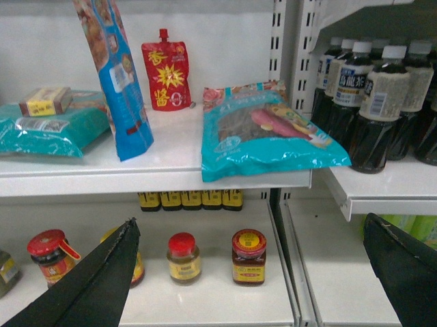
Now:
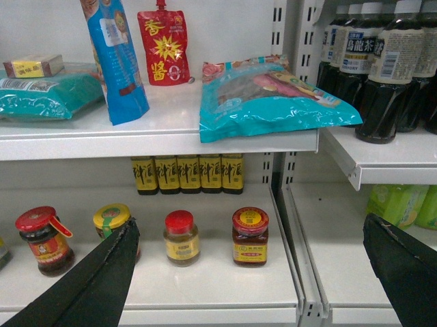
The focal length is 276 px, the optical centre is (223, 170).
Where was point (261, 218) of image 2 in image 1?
[259, 241]
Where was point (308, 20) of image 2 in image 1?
[304, 49]
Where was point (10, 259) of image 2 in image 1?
[20, 277]
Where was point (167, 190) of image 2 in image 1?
[169, 207]
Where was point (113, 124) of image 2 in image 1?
[121, 160]
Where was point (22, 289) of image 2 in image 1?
hidden
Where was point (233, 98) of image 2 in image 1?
[233, 136]
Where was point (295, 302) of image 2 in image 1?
[291, 321]
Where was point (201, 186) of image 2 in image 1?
[201, 203]
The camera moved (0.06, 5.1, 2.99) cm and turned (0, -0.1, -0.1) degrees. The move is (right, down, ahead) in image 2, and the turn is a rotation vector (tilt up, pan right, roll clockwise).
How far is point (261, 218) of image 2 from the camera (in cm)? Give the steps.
Match in image 1: (259, 241)
Lens distortion: small
With the camera's turn undone = (259, 241) rotated by (0, 0.1, 0.1) degrees = (259, 241)
Disparity in y = 241 - 218 = 23 px
Pixels from centre = 241 - 170 = 71 px
Depth = (focal length * move down - pixels from centre * move ahead) / disparity = (276 * 5.1 - 71 * 2.99) / 23 = (1407.6 - 212.29) / 23 = 1195.31 / 23 = 52.0 cm
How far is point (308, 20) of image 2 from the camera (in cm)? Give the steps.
Match in image 1: (304, 49)
Lens distortion: small
With the camera's turn undone = (304, 49) rotated by (0, 0.1, 0.1) degrees = (305, 49)
Disparity in y = 49 - 20 = 29 px
Pixels from centre = 49 - 170 = -121 px
Depth = (focal length * move down - pixels from centre * move ahead) / disparity = (276 * 5.1 - (-121) * 2.99) / 29 = (1407.6 - (-361.79)) / 29 = 1769.39 / 29 = 61.0 cm
